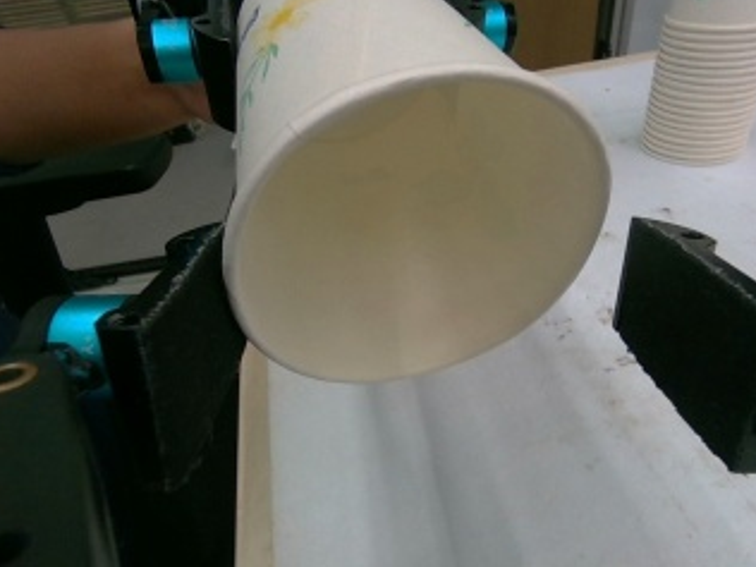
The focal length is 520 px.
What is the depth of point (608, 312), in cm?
26.2
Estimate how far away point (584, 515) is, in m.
0.181
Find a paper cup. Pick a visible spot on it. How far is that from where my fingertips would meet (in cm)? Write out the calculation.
Where the fingertips would meet: at (432, 319), depth ≈ 11.2 cm
Paper cup: at (372, 89), depth ≈ 7.7 cm
Forward = object depth - fingertip depth = 7.7 - 11.2 = -3.5 cm
Right of the fingertips ≈ -1.2 cm
Down from the fingertips ≈ -3.6 cm
Distance = √(forward² + right² + down²) = √((-3.5)² + (-1.2)² + (-3.6)²) = 5.2 cm
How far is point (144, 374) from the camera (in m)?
0.070
